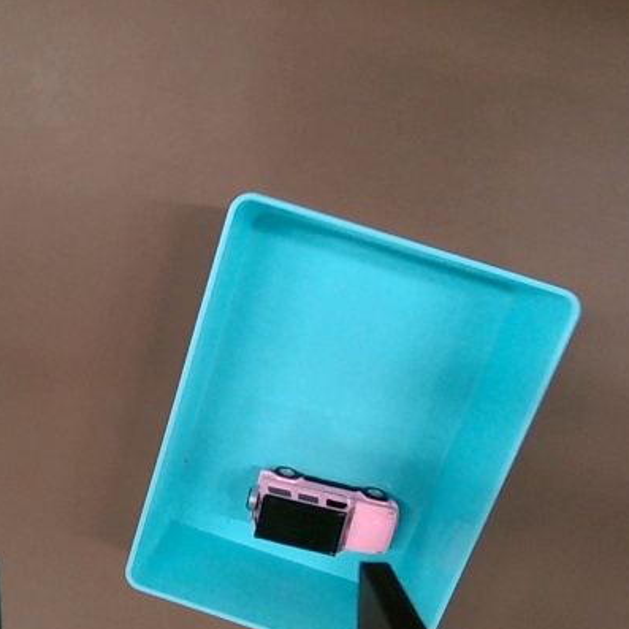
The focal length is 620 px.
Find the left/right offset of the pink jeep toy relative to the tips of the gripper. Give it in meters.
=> The arm's lateral step to align the jaws with the pink jeep toy is 0.077 m to the right.
